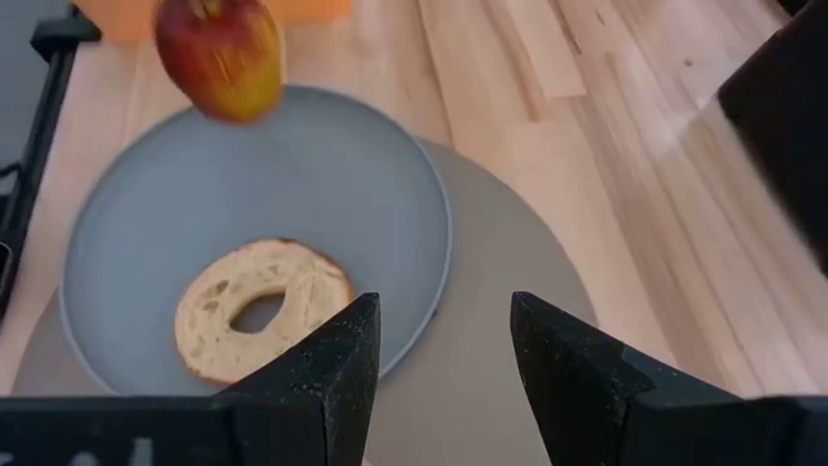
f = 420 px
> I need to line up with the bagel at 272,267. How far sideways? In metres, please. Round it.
0.10 metres left.
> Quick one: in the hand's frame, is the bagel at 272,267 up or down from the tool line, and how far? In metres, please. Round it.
0.06 metres down.
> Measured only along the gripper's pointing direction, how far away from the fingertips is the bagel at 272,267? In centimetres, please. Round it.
Roughly 15 centimetres.
